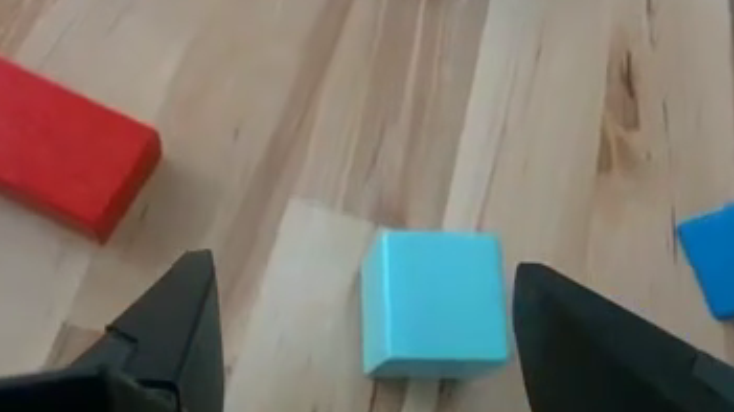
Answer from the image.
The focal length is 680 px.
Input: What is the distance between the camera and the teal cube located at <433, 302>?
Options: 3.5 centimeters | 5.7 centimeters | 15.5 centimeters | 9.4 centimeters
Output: 15.5 centimeters
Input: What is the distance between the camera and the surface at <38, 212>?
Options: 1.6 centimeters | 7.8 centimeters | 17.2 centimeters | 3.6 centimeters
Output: 17.2 centimeters
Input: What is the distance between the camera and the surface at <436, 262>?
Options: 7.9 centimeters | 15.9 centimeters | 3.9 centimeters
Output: 15.9 centimeters
